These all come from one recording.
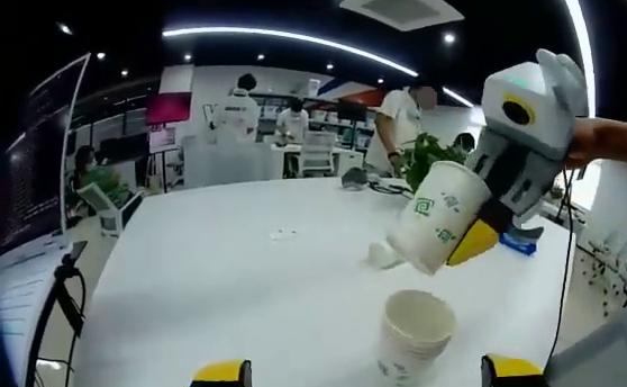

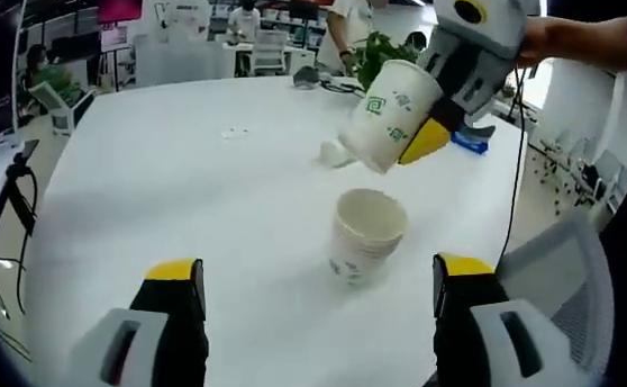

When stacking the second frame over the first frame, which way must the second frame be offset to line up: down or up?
down
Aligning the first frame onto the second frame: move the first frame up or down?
up
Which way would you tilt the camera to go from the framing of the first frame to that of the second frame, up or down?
down
